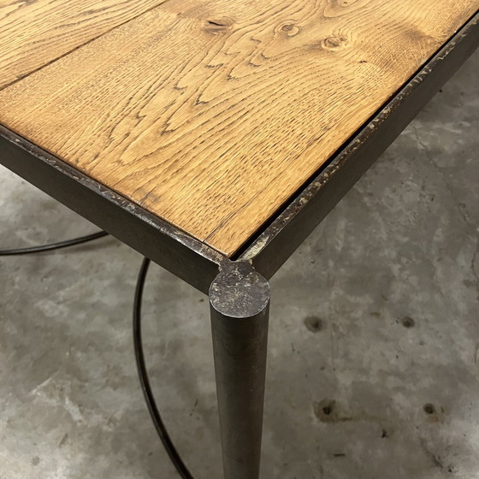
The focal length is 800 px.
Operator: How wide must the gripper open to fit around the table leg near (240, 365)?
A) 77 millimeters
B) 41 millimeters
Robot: B
